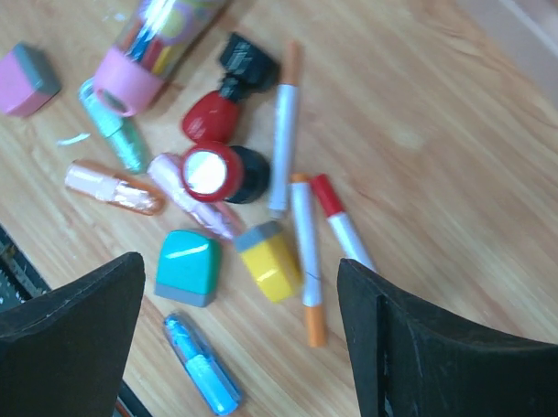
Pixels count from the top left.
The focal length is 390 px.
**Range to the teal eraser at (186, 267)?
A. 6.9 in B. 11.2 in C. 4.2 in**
B

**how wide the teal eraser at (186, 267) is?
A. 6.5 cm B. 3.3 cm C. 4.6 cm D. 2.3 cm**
C

